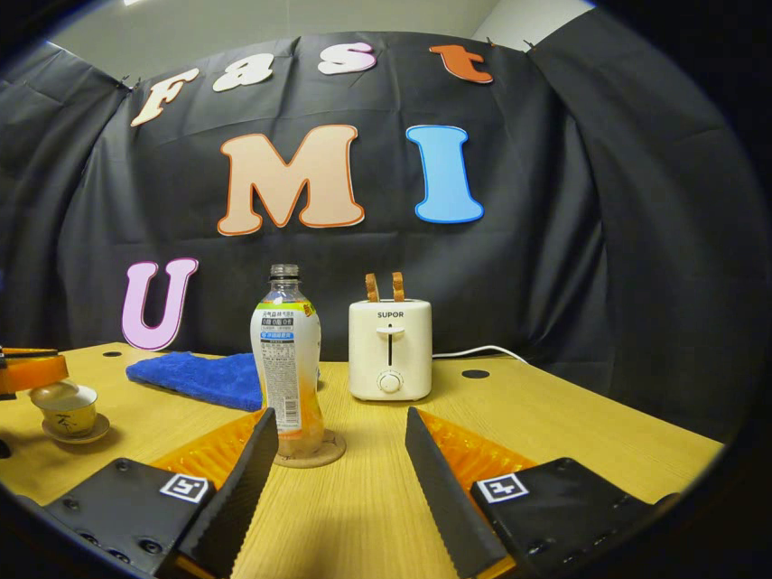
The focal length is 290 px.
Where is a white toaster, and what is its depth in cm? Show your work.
Pixel: (389, 325)
Endpoints: (348, 350), (431, 350)
Size in the image = 431 - 348 = 83 px
Real size ~ 12.1 cm
Distance = focal length * real size / size in the image = 290 * 12.1 / 83 = 42.3 cm
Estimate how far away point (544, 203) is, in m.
0.572
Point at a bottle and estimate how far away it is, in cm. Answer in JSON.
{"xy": [285, 321], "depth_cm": 22.9}
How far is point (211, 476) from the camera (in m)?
0.073
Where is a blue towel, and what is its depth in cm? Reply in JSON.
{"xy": [213, 379], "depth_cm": 41.6}
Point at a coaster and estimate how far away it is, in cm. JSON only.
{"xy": [333, 447], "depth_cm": 27.2}
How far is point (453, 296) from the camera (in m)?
0.632
